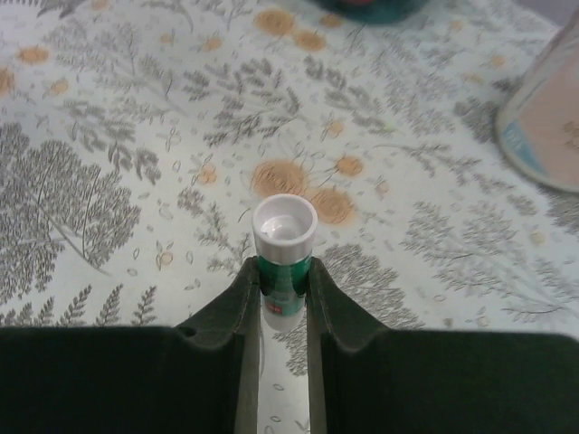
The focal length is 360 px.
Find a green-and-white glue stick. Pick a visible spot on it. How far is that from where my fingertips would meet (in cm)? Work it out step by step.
Where the fingertips would meet: at (286, 266), depth ~ 14.9 cm
Green-and-white glue stick: at (284, 219), depth ~ 11.3 cm
Forward = object depth - fingertip depth = 11.3 - 14.9 = -3.6 cm
Right of the fingertips ~ 0.0 cm
Down from the fingertips ~ -2.0 cm
Total distance = sqrt(forward**2 + right**2 + down**2) = sqrt((-3.6)**2 + 0.0**2 + (-2.0)**2) = 4.1 cm
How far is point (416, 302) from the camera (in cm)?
22.4
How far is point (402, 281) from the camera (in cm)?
23.0
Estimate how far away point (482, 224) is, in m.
0.256
